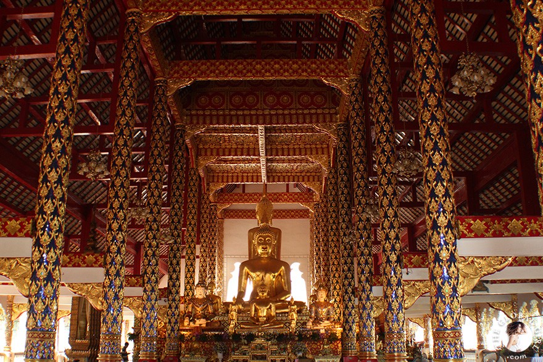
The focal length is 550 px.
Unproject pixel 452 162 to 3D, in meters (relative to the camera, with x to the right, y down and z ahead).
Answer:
(5.30, -0.54, 16.17)

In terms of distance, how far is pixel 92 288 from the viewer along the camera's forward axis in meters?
10.8

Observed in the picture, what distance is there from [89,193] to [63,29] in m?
11.7

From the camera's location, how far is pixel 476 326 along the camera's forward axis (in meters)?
21.2

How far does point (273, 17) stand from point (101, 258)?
7.53 metres

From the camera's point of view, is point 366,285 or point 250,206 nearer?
point 366,285

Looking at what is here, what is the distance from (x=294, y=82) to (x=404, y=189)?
294 inches

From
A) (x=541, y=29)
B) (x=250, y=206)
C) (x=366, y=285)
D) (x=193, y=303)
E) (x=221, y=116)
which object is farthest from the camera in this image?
(x=250, y=206)

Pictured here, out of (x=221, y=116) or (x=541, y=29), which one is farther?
(x=221, y=116)

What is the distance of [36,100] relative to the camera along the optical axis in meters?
12.0

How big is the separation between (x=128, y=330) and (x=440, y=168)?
30320 millimetres

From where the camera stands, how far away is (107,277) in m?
8.96

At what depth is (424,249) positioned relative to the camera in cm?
2428

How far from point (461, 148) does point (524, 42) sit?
1068 cm

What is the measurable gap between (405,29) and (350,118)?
249cm

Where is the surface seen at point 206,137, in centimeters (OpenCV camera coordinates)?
(-221, -149, 1875)

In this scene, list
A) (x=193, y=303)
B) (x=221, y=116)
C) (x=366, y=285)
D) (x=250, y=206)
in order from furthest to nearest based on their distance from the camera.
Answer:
(x=250, y=206)
(x=221, y=116)
(x=193, y=303)
(x=366, y=285)

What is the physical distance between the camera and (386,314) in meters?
9.01

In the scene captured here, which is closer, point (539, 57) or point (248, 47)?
point (539, 57)

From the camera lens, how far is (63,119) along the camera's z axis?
703 centimetres

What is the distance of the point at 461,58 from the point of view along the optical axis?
8.05m

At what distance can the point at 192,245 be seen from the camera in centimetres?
1543

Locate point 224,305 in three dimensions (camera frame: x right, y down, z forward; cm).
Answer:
(-119, 314, 1389)
